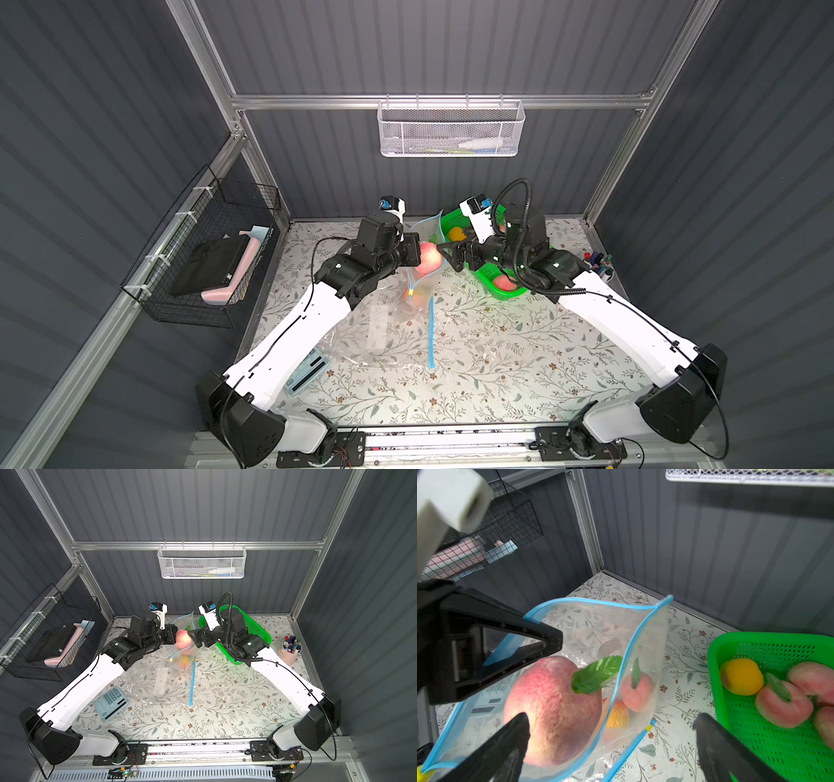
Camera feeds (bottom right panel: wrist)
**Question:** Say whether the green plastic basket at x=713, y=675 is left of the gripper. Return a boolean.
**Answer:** False

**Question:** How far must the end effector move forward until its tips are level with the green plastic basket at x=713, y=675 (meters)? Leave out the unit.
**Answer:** 0.191

